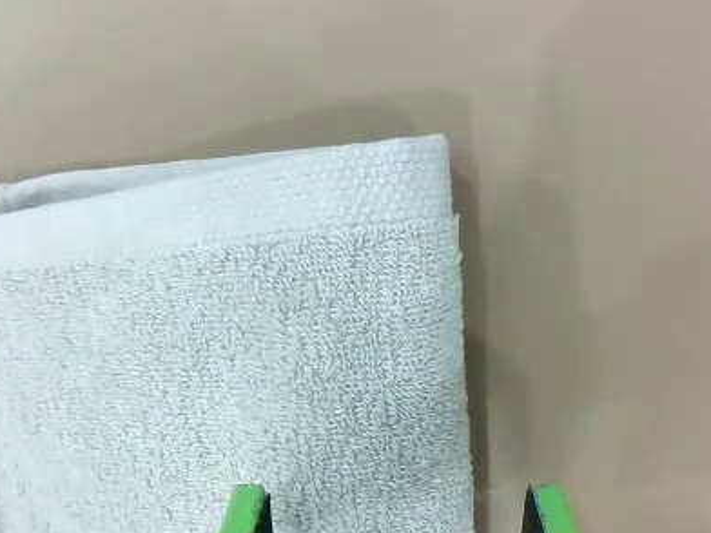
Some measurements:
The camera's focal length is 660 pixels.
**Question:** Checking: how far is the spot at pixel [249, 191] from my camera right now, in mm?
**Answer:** 140

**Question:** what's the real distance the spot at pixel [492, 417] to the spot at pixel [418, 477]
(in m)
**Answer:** 0.029

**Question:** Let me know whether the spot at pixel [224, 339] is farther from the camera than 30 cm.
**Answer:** No

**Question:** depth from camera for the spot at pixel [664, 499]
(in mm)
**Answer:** 150

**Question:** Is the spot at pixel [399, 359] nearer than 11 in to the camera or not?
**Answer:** Yes

